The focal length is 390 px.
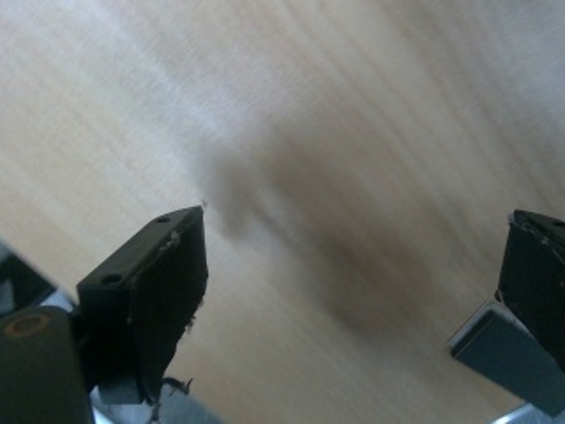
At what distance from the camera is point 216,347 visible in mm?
135

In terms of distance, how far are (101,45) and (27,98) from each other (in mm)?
28

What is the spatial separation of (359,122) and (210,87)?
4.2 centimetres

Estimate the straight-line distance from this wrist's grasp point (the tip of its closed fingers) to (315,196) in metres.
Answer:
0.014

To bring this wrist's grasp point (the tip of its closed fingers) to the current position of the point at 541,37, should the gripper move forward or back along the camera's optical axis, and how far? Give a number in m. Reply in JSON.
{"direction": "back", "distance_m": 0.020}

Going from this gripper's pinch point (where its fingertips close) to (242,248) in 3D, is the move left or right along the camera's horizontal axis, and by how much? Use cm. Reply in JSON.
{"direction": "left", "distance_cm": 3.1}

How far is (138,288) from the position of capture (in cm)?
6.7

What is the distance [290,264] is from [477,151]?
0.064 metres

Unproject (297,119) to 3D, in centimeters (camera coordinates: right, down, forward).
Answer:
(0.4, -2.6, 10.6)

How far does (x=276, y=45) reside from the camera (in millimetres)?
100

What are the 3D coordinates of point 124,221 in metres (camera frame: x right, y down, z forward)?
(-0.049, 0.003, 0.123)

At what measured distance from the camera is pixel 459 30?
0.305 feet

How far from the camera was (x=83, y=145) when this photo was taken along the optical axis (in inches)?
4.60

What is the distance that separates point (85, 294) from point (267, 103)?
0.066m

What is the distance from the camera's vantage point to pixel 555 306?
7.2 cm

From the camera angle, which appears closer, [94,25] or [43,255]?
[94,25]

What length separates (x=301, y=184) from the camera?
11.2 centimetres

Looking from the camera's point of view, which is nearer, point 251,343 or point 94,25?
point 94,25

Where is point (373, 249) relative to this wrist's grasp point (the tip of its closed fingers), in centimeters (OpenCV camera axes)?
(0.9, 0.5, 0.4)

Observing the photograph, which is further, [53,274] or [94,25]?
[53,274]

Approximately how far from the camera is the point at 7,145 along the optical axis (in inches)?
4.73

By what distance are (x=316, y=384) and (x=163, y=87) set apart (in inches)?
4.26

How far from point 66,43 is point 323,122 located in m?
0.073

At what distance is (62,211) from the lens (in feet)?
0.410

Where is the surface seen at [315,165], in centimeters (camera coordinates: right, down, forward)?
(1.0, -1.3, 10.9)
